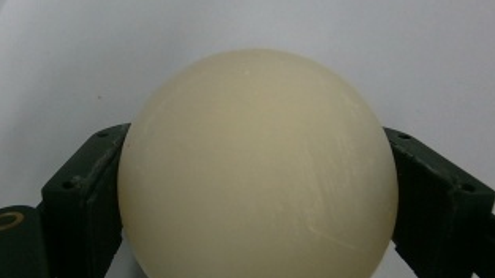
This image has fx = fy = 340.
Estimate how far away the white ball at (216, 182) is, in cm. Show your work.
Real size: about 6.1 cm
Opposite edges: (119, 182), (396, 182)
Size in pixels = 396 - 119 = 277 px
Depth = focal length * real size / size in pixels = 340 * 6.1 / 277 = 7.5 cm
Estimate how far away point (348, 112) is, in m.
0.076
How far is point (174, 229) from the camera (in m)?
0.071
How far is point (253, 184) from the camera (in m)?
0.069
